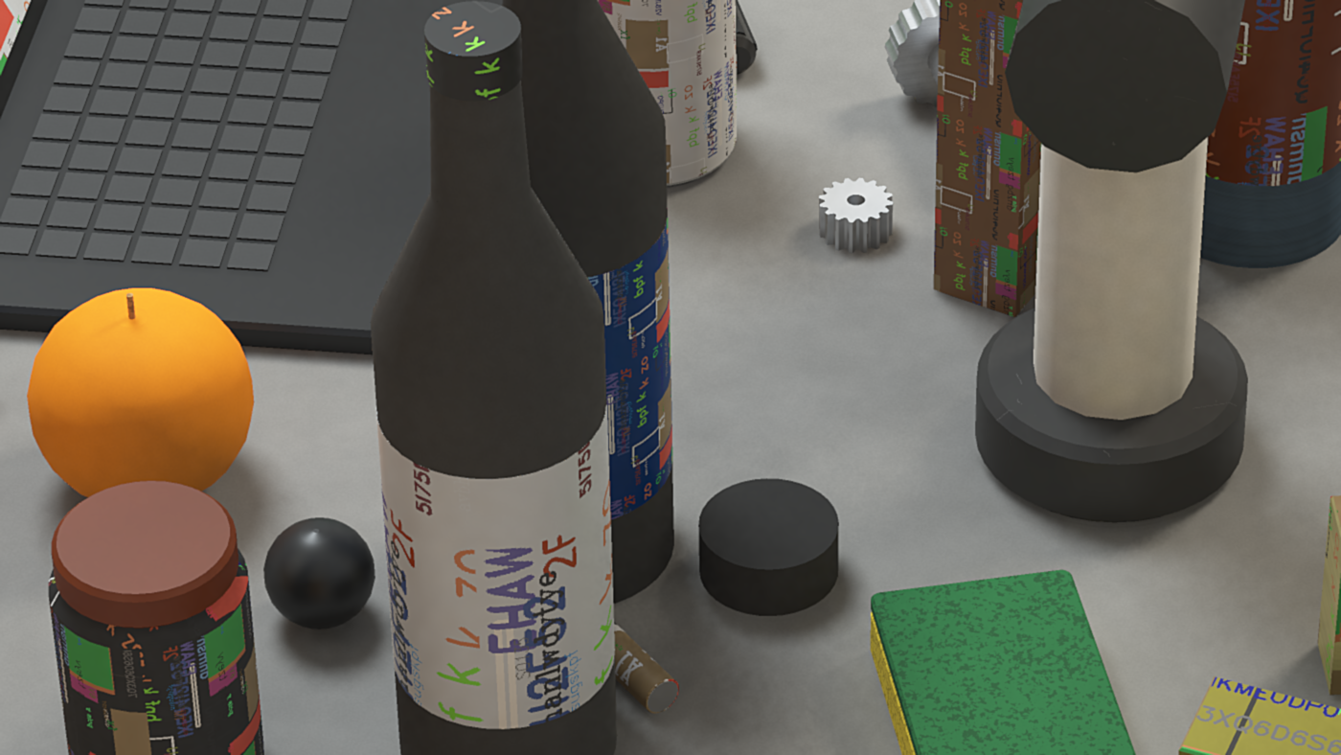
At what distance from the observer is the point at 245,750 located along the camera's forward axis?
5.548 ft

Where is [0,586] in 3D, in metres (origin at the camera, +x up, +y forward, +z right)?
(-0.076, 1.795, -0.243)

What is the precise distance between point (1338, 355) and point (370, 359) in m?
0.370

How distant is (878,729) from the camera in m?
1.728

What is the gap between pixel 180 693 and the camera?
1653mm

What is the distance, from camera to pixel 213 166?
1.972 metres

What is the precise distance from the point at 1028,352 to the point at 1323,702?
0.609ft

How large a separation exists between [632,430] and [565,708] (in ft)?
0.375

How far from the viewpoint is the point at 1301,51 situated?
1.867m

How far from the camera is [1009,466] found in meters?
1.816

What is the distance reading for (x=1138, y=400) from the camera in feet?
5.907

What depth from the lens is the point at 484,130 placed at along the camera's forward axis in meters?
1.546

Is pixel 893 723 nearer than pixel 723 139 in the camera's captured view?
Yes

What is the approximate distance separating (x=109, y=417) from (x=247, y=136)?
9.41 inches

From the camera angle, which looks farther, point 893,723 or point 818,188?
point 818,188

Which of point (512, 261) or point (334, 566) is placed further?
point (334, 566)

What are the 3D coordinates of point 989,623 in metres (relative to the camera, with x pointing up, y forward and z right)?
(-0.086, 1.731, 0.112)
